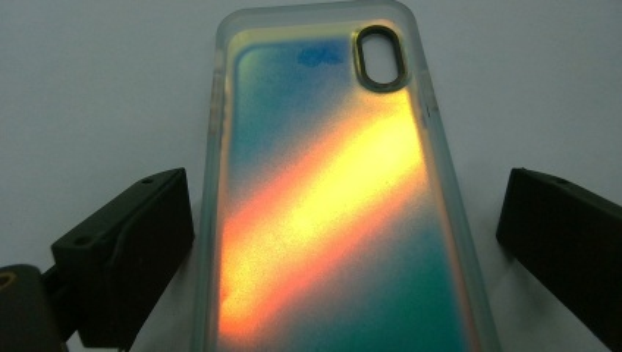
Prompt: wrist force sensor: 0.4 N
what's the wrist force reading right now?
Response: 0.4 N

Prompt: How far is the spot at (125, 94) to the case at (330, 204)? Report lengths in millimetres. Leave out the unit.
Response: 88

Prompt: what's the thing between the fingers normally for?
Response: It protects a phone from scratches and drops.

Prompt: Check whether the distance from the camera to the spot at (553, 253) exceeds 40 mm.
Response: Yes.

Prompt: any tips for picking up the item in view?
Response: Grip gently by the side edges.

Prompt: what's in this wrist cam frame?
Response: A phone case with an iridescent back lies on a plain pale surface between two black gripper fingers.

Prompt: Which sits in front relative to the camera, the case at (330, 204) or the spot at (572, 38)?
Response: case at (330, 204)

